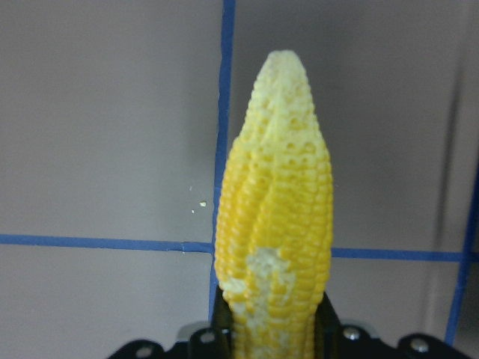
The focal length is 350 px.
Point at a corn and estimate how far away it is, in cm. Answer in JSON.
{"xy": [275, 224], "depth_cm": 12.0}
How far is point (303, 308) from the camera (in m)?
0.12
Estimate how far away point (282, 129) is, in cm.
12.0
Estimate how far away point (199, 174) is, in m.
0.32
